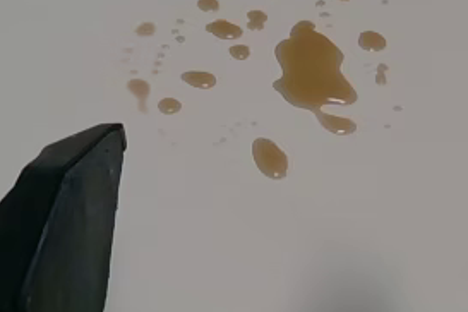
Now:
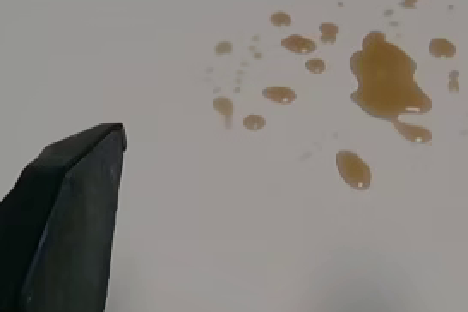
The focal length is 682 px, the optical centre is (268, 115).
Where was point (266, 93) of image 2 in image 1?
[185, 77]
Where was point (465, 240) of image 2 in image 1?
[380, 234]
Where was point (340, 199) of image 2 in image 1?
[253, 188]
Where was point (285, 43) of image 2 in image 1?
[210, 28]
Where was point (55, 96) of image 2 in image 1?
out of view
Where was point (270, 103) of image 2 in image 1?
[188, 87]
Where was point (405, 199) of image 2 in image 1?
[321, 190]
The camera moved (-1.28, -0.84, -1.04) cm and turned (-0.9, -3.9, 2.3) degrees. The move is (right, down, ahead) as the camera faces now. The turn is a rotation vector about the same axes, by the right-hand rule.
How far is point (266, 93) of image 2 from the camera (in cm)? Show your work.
Same point in image 1: (185, 77)
Lens distortion: small
Corrected for the turn = (185, 77) rotated by (0.9, 3.9, -2.3) degrees = (230, 69)
Shift in x = 230 - 266 = -36 px
Pixels from centre = 230 - 268 = -38 px
Depth = (focal length * move right - pixels from centre * move ahead) / shift = (682 * (-1.28) - (-38) * (-1.04)) / (-36) = (-872.96 - 39.52) / (-36) = -912.48 / (-36) = 25.3 cm
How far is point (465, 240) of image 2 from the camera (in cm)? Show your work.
Same point in image 1: (380, 234)
Lens distortion: small
Corrected for the turn = (380, 234) rotated by (0.9, 3.9, -2.3) degrees = (432, 219)
Shift in x = 432 - 465 = -33 px
Pixels from centre = 432 - 268 = 164 px
Depth = (focal length * move right - pixels from centre * move ahead) / shift = (682 * (-1.28) - 164 * (-1.04)) / (-33) = (-872.96 - (-170.56)) / (-33) = -702.4 / (-33) = 21.3 cm
